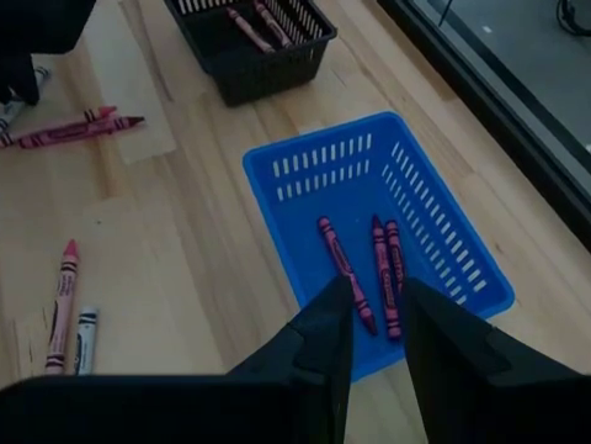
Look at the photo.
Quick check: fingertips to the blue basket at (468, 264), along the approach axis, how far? about 13.0 centimetres
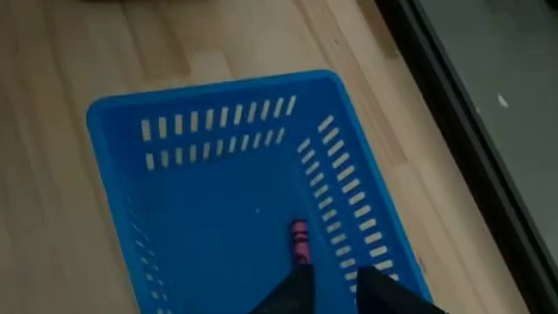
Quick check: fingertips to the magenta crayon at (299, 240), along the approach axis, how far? about 9.5 centimetres
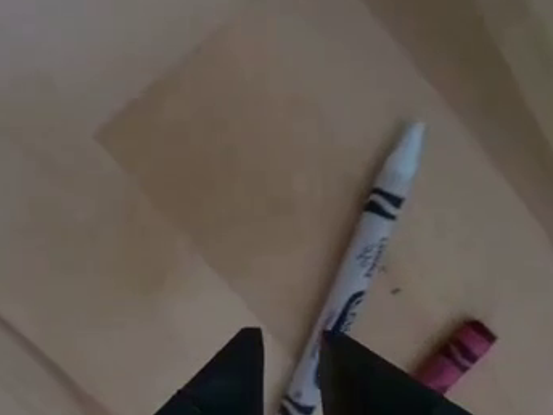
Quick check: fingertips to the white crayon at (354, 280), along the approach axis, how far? about 3.1 centimetres
